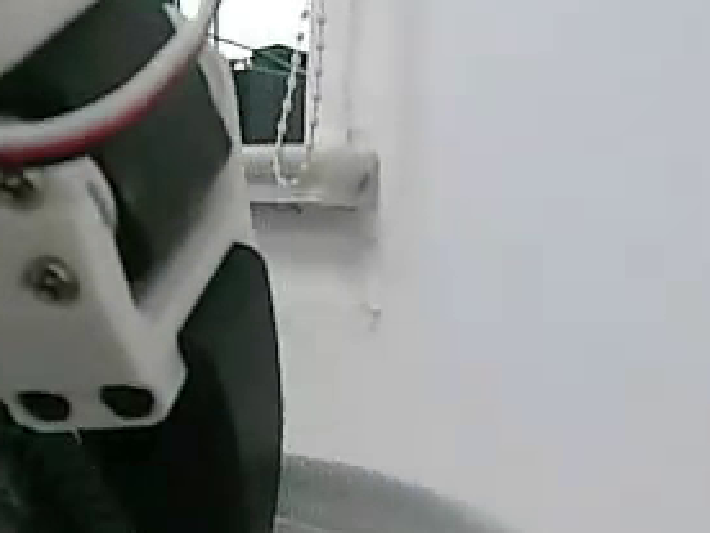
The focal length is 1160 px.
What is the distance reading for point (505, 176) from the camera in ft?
1.886

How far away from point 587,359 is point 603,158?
0.093 metres

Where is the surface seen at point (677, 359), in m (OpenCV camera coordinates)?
(0.141, 0.040, 0.496)

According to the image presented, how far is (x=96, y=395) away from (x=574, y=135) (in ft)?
1.449

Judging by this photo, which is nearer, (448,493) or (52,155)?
(52,155)

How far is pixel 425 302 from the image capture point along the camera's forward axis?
615mm

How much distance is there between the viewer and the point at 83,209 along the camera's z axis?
0.387 ft

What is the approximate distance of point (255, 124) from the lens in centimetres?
72.6

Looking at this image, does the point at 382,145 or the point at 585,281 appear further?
the point at 382,145

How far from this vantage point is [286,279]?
70.1 centimetres

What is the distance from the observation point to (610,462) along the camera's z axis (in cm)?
52.2

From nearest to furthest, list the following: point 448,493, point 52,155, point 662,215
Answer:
point 52,155, point 662,215, point 448,493

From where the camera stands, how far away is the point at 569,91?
1.794ft

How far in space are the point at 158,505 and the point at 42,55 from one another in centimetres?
5.7

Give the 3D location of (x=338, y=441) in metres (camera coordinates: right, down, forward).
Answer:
(-0.010, 0.100, 0.665)

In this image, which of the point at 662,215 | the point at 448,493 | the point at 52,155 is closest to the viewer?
the point at 52,155

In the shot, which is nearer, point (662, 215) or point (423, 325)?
point (662, 215)

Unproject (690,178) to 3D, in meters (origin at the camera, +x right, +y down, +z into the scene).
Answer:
(0.145, -0.039, 0.495)

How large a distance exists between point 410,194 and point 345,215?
52mm

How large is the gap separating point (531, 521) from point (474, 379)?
0.078 meters

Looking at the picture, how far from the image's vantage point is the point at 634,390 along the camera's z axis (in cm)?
51.4

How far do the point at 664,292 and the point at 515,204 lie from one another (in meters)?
0.098

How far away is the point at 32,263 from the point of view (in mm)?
119
